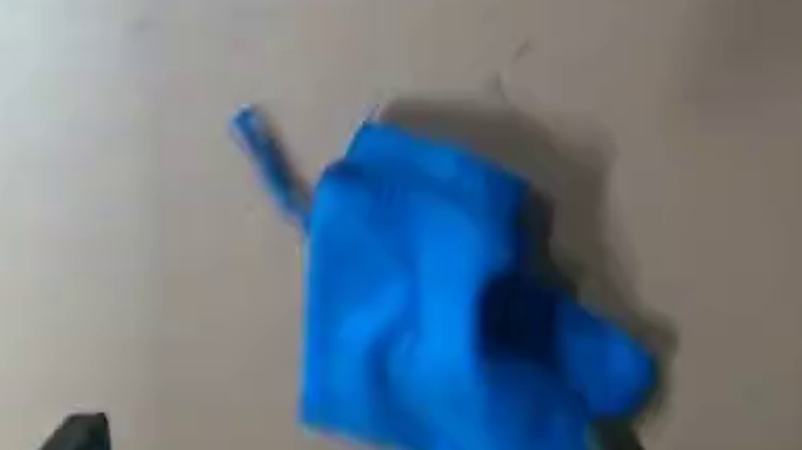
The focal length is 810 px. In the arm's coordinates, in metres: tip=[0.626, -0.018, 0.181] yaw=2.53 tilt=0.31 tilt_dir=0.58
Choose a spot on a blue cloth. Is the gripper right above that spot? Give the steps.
Blue cloth: pixel (448, 357)
Where the gripper would land: (430, 108)
Error right in the picture: about 0.013 m
Error up in the picture: about -0.069 m
Picture right, in the arm's axes = (cos(yaw), sin(yaw)) = (cos(2.53), sin(2.53)) = (-0.819, 0.574)
Picture up, in the arm's axes = (-sin(yaw), cos(yaw)) = (-0.574, -0.819)
Move = error right * picture right + error up * picture up = 0.013 * (-0.819, 0.574) + (-0.069) * (-0.574, -0.819) = (0.029, 0.064) m
New position = tip + move = (0.626, -0.018) + (0.029, 0.064) = (0.655, 0.046) m
Length of the move = sqrt(0.029^2 + 0.064^2) = 0.070 m
Lined up (within 0.02 m)? 0.070 >= 0.02, so no
